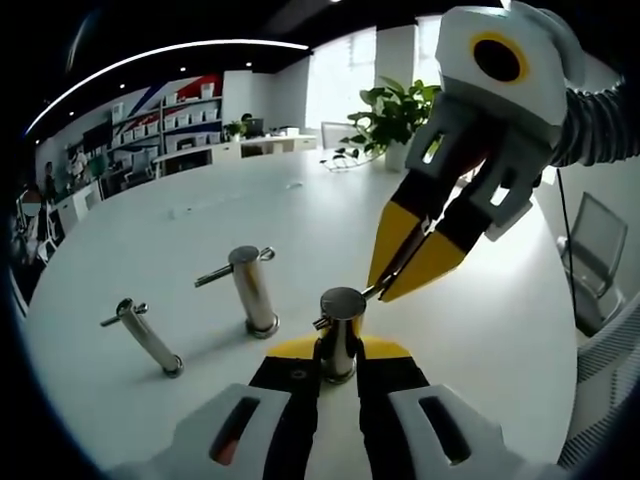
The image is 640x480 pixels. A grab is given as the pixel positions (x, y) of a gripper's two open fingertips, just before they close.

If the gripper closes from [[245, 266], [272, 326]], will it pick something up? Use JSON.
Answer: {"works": true}

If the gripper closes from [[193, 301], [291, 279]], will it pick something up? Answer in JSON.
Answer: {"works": true}

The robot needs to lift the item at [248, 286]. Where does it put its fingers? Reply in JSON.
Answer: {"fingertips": [[213, 285], [292, 310]]}

